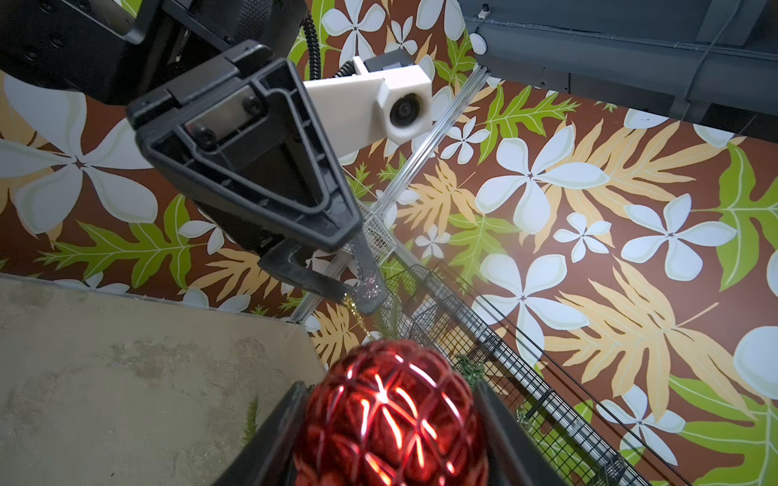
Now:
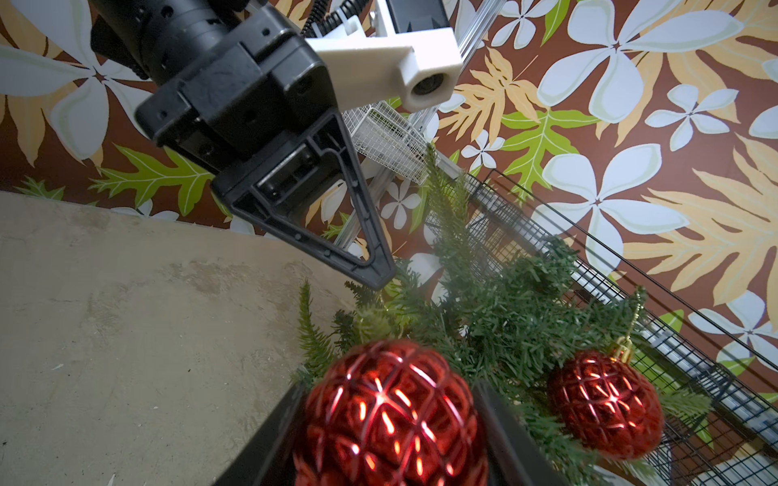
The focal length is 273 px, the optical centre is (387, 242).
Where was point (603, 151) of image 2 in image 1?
[525, 256]
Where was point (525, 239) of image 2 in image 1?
[467, 327]
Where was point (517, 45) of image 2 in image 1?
[460, 161]
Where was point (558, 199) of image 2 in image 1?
[493, 292]
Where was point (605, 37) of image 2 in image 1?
[522, 167]
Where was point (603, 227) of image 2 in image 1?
[528, 320]
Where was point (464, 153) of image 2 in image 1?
[418, 242]
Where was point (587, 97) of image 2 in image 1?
[512, 211]
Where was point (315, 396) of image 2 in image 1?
on the gripper
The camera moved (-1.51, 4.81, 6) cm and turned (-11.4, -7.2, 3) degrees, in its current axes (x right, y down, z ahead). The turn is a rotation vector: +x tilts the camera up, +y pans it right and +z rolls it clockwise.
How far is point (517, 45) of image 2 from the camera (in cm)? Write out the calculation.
Same point in image 1: (460, 161)
Lens distortion: small, but non-square pixels can throw off triangulation
Estimated depth: about 63.2 cm
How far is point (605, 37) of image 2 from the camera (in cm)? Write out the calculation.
Same point in image 1: (522, 167)
Lens distortion: small, but non-square pixels can throw off triangulation
Estimated depth: about 51.9 cm
